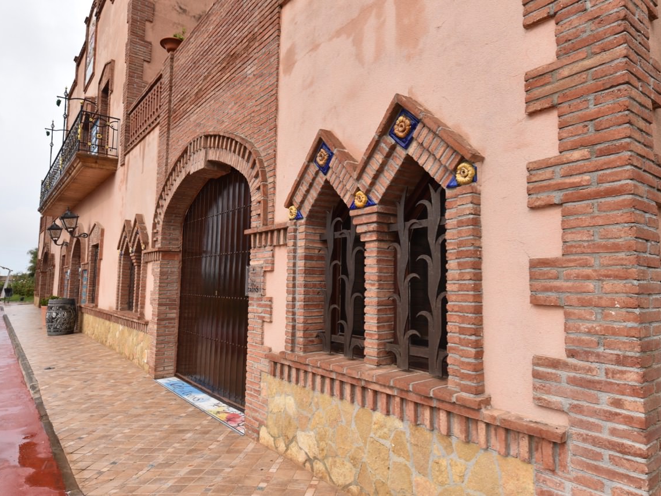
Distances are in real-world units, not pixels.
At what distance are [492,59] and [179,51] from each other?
22.6ft

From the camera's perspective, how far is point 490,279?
2793mm

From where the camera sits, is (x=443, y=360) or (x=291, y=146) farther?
(x=291, y=146)

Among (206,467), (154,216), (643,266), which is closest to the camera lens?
(643,266)

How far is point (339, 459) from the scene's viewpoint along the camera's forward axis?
378 centimetres

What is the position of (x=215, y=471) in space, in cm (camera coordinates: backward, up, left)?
(-414, -208, 107)

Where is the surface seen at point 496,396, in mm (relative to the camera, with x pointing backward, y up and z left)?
(-2707, -918, -1028)

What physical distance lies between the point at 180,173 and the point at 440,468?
636 centimetres

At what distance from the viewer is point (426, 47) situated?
133 inches

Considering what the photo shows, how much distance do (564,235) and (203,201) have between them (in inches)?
255

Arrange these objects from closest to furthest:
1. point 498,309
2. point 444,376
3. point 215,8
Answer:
1. point 498,309
2. point 444,376
3. point 215,8

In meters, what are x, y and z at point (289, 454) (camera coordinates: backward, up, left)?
(-4.44, -2.07, 0.41)

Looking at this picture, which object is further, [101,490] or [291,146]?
[291,146]

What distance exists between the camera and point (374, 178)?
367 cm

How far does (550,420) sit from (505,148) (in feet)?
5.31

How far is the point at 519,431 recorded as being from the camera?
2.49 metres

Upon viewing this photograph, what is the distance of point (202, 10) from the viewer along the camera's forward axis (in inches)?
493

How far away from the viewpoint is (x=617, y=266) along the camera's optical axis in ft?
7.18

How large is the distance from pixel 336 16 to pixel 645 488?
173 inches

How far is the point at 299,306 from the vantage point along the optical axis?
453 centimetres

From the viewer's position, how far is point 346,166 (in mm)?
3943

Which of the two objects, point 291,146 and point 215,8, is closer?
point 291,146

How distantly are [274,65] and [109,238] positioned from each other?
8626mm
